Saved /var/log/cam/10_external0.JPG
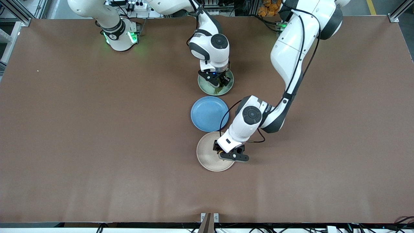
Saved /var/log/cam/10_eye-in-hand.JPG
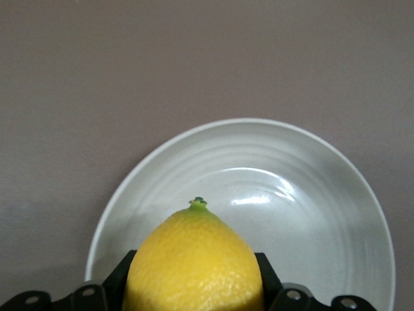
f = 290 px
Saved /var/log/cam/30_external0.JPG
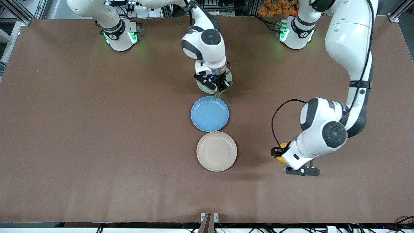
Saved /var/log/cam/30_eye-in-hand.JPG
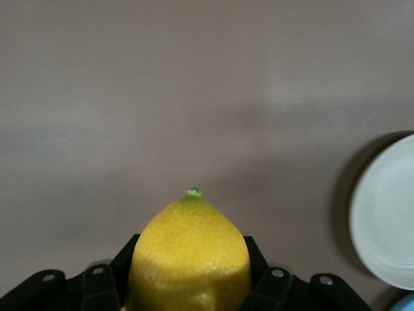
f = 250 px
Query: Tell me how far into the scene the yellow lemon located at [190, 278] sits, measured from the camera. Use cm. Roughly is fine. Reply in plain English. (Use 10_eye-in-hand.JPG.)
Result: The yellow lemon located at [190, 278] has a depth from the camera of 10 cm.
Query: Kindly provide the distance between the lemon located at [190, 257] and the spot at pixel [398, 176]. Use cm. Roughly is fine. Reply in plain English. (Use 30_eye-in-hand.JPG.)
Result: Straight-line distance, the lemon located at [190, 257] to the spot at pixel [398, 176]: 31 cm.
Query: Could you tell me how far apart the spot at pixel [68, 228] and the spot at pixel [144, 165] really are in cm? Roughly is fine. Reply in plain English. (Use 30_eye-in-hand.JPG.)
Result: The real-world distance between the spot at pixel [68, 228] and the spot at pixel [144, 165] is approximately 12 cm.
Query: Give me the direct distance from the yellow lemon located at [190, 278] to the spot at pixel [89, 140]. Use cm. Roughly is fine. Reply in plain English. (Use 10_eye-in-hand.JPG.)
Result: The direct distance between the yellow lemon located at [190, 278] and the spot at pixel [89, 140] works out to 12 cm.
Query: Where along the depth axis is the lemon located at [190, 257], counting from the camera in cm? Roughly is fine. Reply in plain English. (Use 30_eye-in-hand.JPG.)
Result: The depth of the lemon located at [190, 257] is 11 cm.
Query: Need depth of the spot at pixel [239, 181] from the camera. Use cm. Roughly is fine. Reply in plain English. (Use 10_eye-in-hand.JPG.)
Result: From the lens, the spot at pixel [239, 181] is about 19 cm away.
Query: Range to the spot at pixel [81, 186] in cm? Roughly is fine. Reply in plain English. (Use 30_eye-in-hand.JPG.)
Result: The spot at pixel [81, 186] appears at a camera distance of 29 cm.
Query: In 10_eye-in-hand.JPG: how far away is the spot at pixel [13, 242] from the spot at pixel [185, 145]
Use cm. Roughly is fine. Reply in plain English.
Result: The segment joining the spot at pixel [185, 145] and the spot at pixel [13, 242] has a length of 12 cm.
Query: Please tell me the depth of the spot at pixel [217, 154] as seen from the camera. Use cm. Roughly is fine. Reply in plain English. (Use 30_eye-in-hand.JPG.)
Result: The camera is separated from the spot at pixel [217, 154] by 29 cm.
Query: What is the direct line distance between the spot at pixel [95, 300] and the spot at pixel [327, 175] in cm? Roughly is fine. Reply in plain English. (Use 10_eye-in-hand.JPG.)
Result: The estimated distance from the spot at pixel [327, 175] to the spot at pixel [95, 300] is 16 cm.
